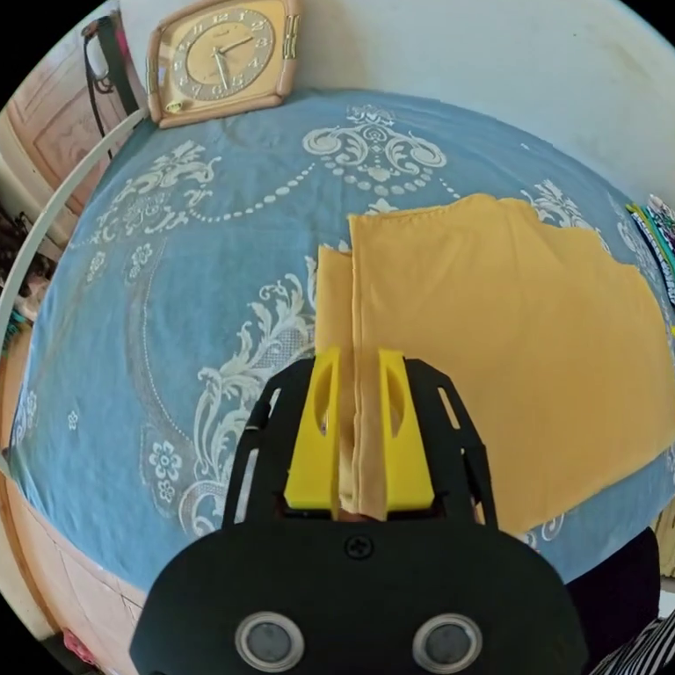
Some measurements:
> Give me the depth of the surface at x=281, y=213.
0.286 m
> What's the z-distance of the surface at x=409, y=272 from the camera?
0.243 m
> If I drew a straight line from the surface at x=387, y=213 to the surface at x=206, y=389, how long would it be?
0.277 m
